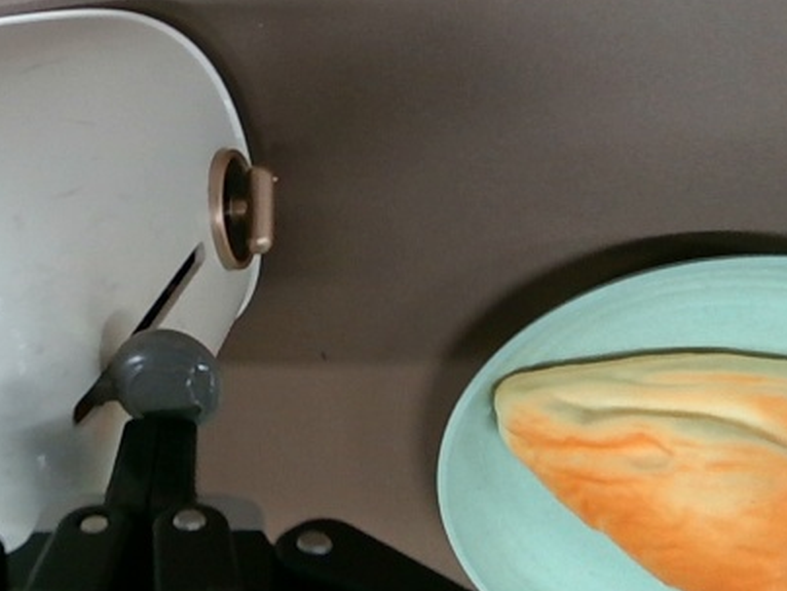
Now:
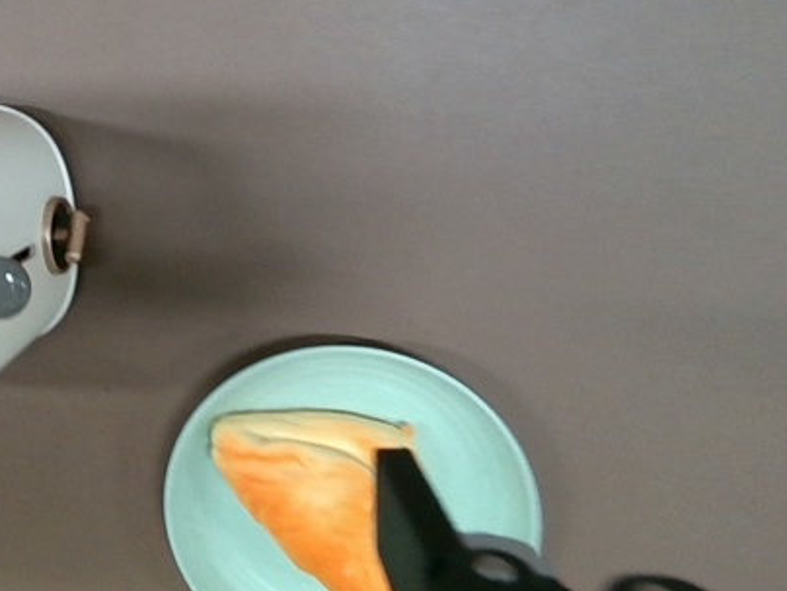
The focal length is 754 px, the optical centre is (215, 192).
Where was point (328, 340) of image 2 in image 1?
[671, 251]
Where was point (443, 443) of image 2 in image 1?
out of view
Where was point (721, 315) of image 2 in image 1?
out of view
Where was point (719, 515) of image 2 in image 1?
out of view
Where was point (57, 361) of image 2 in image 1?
[249, 330]
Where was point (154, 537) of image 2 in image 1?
[427, 531]
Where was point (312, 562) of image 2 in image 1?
[701, 586]
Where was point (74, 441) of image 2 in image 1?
[294, 426]
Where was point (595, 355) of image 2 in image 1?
out of view
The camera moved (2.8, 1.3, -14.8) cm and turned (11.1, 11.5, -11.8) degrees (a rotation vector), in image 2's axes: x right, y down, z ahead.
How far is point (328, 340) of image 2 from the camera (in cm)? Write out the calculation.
Same point in image 1: (671, 251)
Lens distortion: small
Corrected for the turn = (671, 251) rotated by (-11.1, -11.5, 11.8) degrees = (465, 463)
Disparity in x = 465 - 328 = 137 px
Pixels from centre = 465 - 215 = 250 px
Depth = (focal length * move right - pixels from centre * move ahead) / disparity = (754 * 2.8 - 250 * (-14.8)) / 137 = (2111.2 - (-3700)) / 137 = 5811.2 / 137 = 42.4 cm
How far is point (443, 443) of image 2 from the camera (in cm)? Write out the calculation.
Same point in image 1: out of view, so can't triangulate
Depth by eye ≈ 40.8 cm
